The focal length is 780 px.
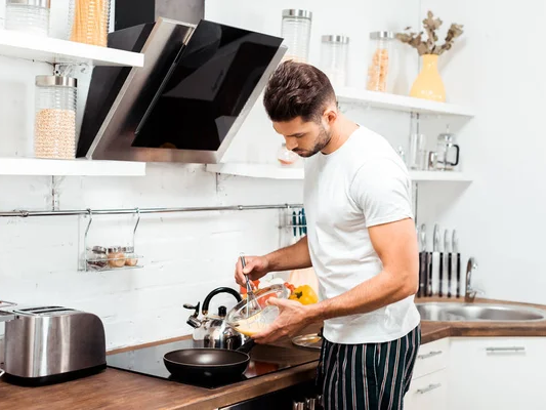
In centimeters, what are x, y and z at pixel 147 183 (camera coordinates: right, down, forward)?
(-44, -7, 273)

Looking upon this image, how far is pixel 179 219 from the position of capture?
2842 millimetres

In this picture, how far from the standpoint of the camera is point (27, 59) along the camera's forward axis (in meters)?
2.35

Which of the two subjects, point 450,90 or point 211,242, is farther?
point 450,90

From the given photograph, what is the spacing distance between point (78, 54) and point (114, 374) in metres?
0.93

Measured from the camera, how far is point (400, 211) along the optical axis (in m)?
2.06

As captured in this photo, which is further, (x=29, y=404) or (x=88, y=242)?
(x=88, y=242)

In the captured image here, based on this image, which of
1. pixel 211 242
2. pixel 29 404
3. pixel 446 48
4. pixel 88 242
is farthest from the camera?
pixel 446 48

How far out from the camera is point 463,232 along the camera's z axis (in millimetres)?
3924

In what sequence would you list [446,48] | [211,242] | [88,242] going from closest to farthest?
[88,242] → [211,242] → [446,48]

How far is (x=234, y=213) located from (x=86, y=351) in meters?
0.98

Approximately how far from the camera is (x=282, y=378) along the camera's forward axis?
90.5 inches

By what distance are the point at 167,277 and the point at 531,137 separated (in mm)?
1904

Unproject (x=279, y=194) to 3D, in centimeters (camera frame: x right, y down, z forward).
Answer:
(3, -5, 331)

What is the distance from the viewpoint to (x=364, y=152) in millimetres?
2152

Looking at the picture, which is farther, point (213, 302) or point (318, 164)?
point (213, 302)

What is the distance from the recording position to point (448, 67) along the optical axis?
4.00m

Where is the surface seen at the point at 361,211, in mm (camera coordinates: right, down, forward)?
(240, 18, 2138)

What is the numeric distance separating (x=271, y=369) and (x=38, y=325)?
2.29ft

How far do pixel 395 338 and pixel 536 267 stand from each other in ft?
5.57

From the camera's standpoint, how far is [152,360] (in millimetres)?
2483

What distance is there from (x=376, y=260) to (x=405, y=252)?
136 mm

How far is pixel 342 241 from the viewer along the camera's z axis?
2.21 m
